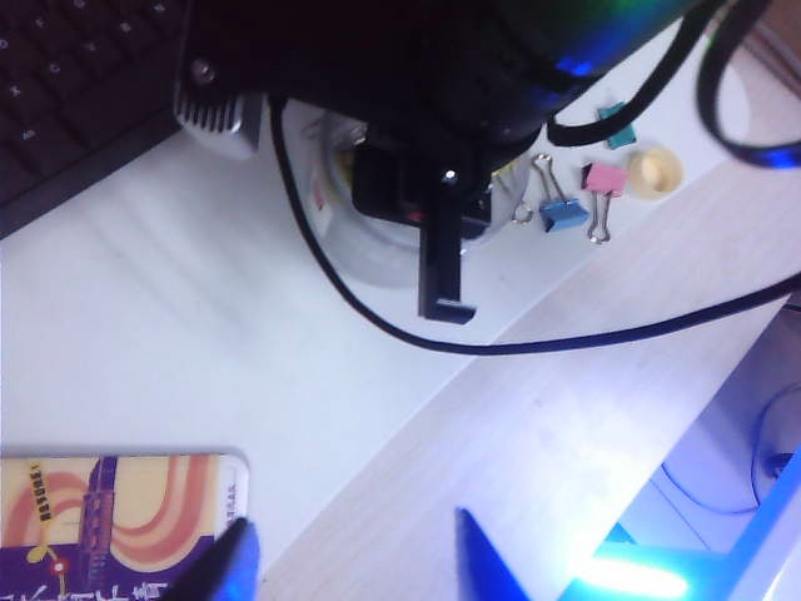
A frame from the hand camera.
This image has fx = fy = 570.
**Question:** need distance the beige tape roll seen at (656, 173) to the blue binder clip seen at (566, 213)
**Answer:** ~3.2 inches.

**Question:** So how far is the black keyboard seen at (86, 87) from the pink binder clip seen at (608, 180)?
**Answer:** ~11.5 inches.

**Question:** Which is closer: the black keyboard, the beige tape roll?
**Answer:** The black keyboard.

